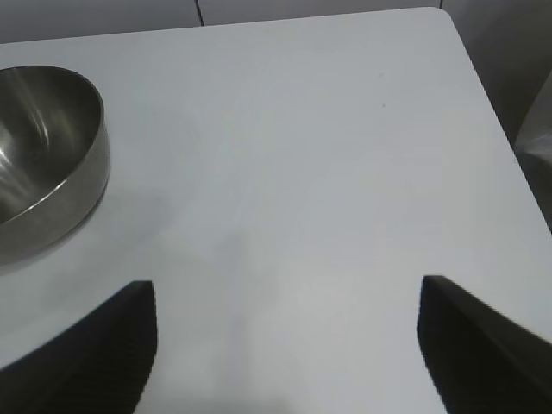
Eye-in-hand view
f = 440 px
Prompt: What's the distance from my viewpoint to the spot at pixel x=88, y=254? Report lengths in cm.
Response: I'd say 39.8 centimetres.

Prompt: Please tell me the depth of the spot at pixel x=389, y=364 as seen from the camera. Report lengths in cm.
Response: 32.8 centimetres, roughly.

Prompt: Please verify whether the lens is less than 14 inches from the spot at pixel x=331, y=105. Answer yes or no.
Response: No.

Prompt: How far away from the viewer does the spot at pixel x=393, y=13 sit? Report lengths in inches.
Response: 25.8 inches.

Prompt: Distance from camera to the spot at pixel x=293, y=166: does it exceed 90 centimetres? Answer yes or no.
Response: No.

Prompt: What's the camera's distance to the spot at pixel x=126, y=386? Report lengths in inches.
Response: 4.0 inches or so.

